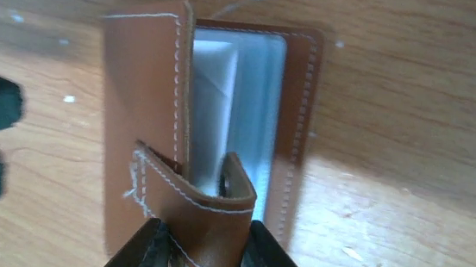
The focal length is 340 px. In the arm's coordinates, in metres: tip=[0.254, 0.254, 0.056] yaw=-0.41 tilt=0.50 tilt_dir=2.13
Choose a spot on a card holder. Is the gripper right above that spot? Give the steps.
Card holder: at (201, 90)
Where the gripper would land: (207, 232)
Error right in the image: about -0.015 m
Error up in the image: about 0.037 m
Image right, in the arm's axes = (cos(yaw), sin(yaw)) = (cos(-0.41), sin(-0.41)) = (0.917, -0.399)
Image up, in the arm's axes = (-sin(yaw), cos(yaw)) = (0.399, 0.917)
Move = error right * image right + error up * image up = -0.015 * (0.917, -0.399) + 0.037 * (0.399, 0.917) = (0.001, 0.040) m
Goal = tip + move = (0.254, 0.254) + (0.001, 0.040) = (0.255, 0.294) m
Distance to move = sqrt(0.001^2 + 0.040^2) = 0.040 m
Lined up (within 0.02 m)? 0.040 >= 0.02, so no
